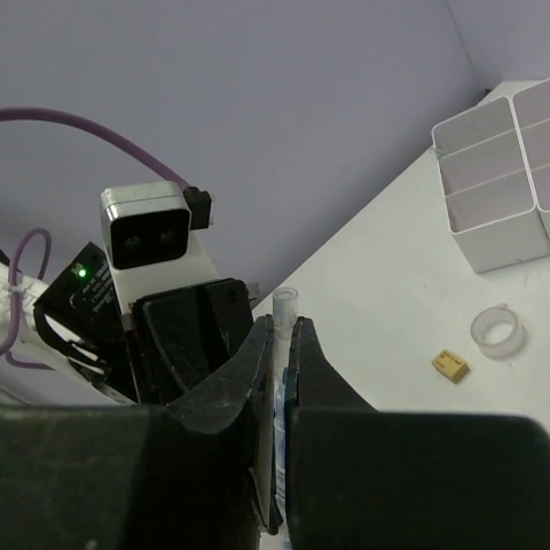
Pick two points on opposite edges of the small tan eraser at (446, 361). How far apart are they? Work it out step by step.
Real size: about 3.3 cm
Opposite edges: (438, 354), (462, 376)
Apparent size = sqrt((462 - 438)^2 + (376 - 354)^2) = 33 px
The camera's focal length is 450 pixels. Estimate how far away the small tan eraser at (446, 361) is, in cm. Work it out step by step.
Depth = focal length * real size / apparent size = 450 * 3.3 / 33 = 45.0 cm
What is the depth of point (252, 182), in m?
0.767
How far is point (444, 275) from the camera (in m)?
0.579
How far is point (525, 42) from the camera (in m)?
0.734
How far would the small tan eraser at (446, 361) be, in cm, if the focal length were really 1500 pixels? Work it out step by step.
Depth = focal length * real size / apparent size = 1500 * 3.3 / 33 = 150.0 cm
